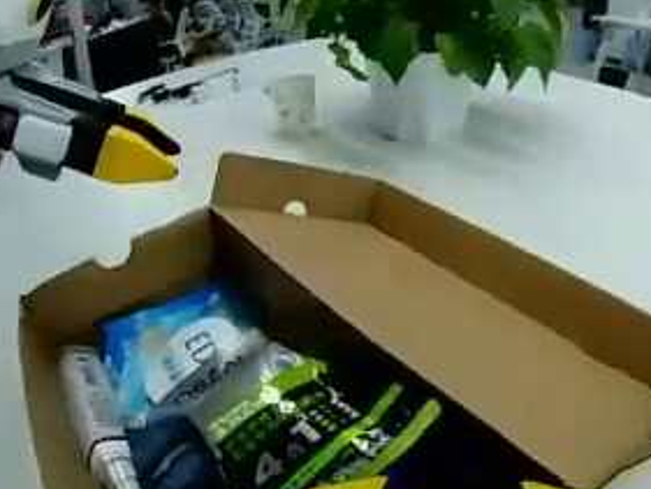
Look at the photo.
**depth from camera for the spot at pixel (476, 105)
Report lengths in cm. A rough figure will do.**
Approximately 79 centimetres.

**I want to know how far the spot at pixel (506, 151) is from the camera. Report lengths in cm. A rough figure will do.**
Approximately 60 centimetres.

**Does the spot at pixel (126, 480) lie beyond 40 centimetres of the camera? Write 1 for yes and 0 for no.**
0

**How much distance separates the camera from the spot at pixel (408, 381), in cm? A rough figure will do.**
Approximately 19 centimetres.

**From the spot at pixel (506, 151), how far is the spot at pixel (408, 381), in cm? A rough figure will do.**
Approximately 49 centimetres.

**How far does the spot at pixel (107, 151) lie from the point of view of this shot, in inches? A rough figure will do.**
Approximately 10 inches.

